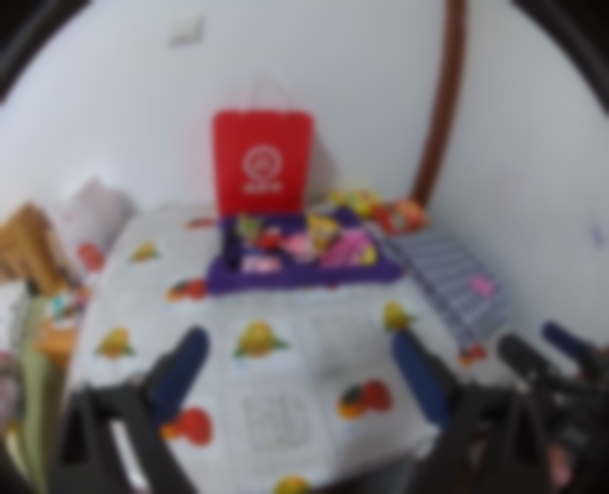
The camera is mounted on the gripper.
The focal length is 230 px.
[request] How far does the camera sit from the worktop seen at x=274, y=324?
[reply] 0.36 m
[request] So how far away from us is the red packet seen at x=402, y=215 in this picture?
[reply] 0.61 m
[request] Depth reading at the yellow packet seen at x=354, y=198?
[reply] 0.65 m
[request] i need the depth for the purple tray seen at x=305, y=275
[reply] 0.42 m
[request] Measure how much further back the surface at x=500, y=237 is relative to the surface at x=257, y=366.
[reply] 0.19 m
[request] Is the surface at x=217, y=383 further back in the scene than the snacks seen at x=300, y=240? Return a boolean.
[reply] False
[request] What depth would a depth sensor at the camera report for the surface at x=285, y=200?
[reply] 0.59 m
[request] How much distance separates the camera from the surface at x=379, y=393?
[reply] 0.28 m
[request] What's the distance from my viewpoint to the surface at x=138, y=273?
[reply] 0.40 m
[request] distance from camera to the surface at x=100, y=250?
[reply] 0.48 m
